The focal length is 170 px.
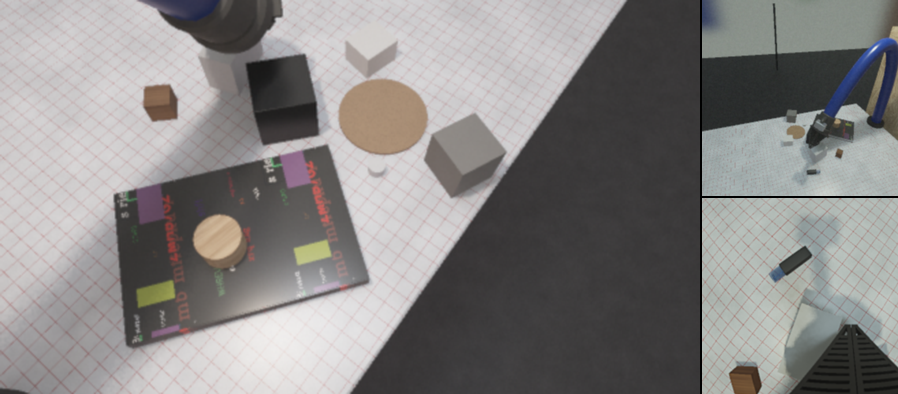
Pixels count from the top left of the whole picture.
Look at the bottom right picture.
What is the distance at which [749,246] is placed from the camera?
194 mm

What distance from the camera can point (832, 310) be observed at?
0.615ft

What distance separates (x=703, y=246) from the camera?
197 millimetres

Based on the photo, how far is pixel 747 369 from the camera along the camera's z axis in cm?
17.8

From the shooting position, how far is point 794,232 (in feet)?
0.63

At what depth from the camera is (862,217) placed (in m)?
0.19

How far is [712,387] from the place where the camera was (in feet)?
0.62

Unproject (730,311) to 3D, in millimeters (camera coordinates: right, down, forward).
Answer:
(-84, 21, 192)

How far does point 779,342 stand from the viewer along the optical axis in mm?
188
